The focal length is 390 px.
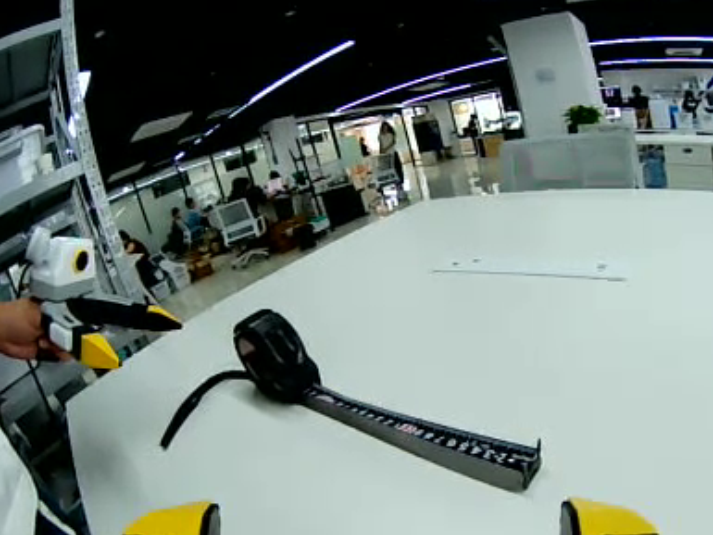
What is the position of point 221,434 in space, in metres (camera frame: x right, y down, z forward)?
(-0.135, 0.157, 0.341)

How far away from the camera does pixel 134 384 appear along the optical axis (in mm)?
533

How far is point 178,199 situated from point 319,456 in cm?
590.7

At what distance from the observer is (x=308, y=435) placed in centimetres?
30.5

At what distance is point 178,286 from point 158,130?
226.9 cm

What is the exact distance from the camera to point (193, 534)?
10.5cm

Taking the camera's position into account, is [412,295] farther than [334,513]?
Yes

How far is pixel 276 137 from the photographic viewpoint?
5537 mm

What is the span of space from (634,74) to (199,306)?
683.9 centimetres

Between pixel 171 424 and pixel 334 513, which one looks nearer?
pixel 334 513

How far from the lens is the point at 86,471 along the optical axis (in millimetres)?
332

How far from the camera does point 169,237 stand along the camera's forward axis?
209.73 inches

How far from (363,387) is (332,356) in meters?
0.088

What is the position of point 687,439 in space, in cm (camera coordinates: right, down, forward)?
(21.3, 10.4, 16.6)

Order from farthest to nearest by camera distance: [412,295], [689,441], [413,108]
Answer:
[413,108] > [412,295] > [689,441]

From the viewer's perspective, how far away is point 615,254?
0.469 meters

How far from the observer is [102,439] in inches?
15.40
